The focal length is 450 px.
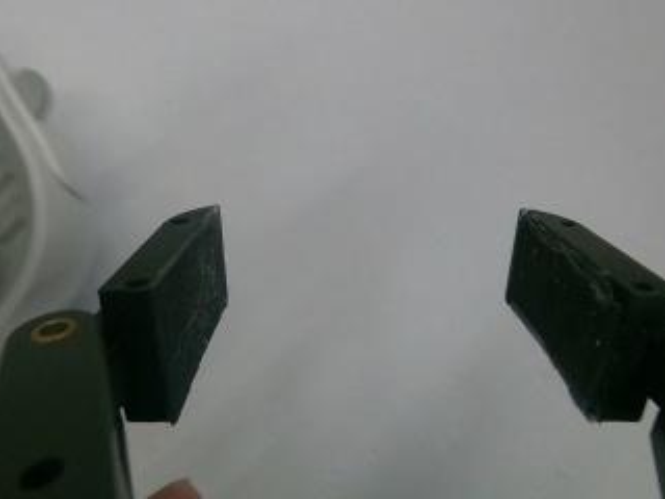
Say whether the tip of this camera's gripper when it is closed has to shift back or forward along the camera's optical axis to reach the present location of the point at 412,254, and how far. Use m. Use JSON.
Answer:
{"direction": "forward", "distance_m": 0.091}

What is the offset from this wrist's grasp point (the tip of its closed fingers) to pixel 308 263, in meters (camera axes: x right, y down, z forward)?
(-0.016, 0.010, 0.087)

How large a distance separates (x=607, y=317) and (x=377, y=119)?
165 mm

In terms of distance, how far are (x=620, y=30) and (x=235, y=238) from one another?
23.9 centimetres

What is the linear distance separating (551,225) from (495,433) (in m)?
0.111

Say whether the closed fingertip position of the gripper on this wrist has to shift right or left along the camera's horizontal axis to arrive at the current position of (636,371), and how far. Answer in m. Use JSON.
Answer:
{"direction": "right", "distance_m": 0.047}

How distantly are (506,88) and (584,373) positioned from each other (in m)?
0.187

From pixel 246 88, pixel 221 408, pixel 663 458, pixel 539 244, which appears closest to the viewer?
pixel 663 458

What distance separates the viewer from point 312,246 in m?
0.198

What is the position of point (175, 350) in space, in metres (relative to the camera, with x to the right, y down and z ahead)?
(-0.029, 0.019, 0.084)

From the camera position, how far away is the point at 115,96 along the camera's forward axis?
0.711 ft

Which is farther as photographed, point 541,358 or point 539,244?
point 541,358

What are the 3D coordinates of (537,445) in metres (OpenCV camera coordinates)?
(0.080, 0.077, 0.174)

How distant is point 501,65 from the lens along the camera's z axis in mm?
236

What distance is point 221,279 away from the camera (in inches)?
4.50

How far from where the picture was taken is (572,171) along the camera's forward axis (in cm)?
21.7

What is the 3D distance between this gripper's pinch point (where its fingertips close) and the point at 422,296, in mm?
94

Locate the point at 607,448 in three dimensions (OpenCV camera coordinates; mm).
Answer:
(109, 79, 175)

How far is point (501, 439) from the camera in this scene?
0.174m

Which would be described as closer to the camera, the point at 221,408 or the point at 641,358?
the point at 641,358

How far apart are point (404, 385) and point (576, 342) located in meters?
0.103

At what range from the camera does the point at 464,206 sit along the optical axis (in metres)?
0.208

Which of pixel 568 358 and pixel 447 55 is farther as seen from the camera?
pixel 447 55

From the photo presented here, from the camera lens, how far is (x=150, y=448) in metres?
0.168

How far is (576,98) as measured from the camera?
9.12 inches

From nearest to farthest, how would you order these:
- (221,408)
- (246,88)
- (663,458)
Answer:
(663,458), (221,408), (246,88)

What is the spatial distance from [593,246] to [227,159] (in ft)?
0.533
